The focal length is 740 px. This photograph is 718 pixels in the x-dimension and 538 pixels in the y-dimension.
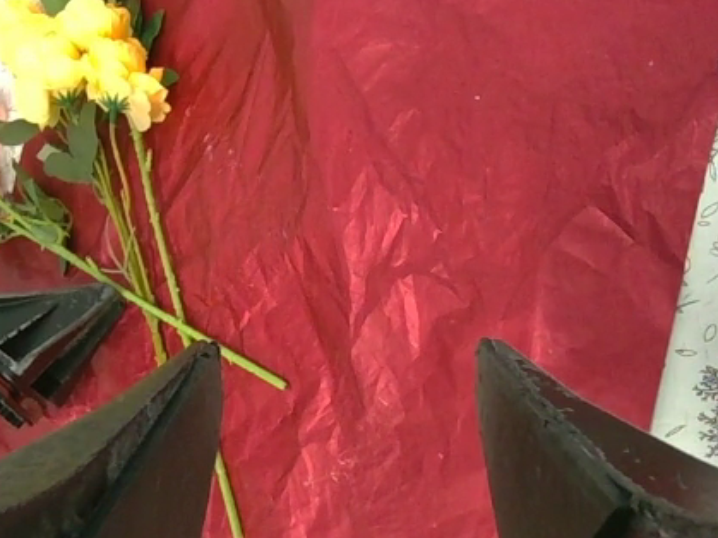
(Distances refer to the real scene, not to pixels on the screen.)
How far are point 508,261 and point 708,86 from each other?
110mm

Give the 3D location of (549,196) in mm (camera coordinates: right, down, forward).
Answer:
(85, -33, 333)

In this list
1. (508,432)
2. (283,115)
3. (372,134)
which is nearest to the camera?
(508,432)

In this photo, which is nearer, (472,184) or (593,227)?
(593,227)

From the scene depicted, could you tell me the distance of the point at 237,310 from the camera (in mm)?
442

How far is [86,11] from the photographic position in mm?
478

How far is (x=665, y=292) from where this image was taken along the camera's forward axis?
30.6 centimetres

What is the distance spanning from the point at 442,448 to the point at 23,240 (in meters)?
0.400

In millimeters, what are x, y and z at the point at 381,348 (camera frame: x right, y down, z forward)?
(11, 40, 376)

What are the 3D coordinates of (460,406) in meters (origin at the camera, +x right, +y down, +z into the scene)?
(0.047, 0.065, 0.349)

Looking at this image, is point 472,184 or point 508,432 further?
point 472,184

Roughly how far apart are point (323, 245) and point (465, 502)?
14.7 centimetres

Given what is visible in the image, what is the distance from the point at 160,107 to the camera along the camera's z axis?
1.611 ft

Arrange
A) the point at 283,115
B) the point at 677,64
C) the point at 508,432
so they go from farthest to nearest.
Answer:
the point at 283,115 > the point at 677,64 > the point at 508,432

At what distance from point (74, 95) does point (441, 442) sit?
13.28 inches

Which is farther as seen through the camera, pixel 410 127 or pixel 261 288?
pixel 261 288

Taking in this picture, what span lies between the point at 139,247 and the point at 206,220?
0.062m

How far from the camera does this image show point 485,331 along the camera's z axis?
1.123 feet

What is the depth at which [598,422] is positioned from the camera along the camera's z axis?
0.326 feet

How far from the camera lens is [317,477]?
1.301 feet

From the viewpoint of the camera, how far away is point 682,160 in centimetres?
30.8

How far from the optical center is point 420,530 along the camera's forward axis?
357 millimetres

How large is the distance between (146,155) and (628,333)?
0.337m
